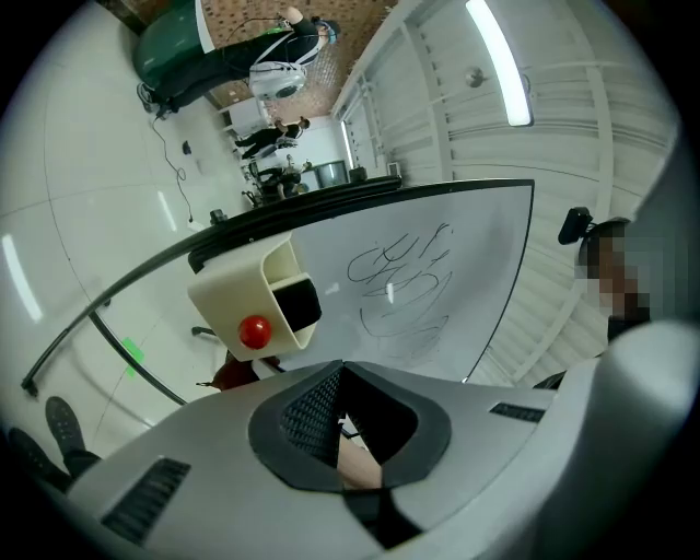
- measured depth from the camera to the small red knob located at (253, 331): 137 mm
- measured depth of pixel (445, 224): 272 mm
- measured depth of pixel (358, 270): 271 mm
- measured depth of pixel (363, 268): 272 mm
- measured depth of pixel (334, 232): 231 mm
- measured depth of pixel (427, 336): 427 mm
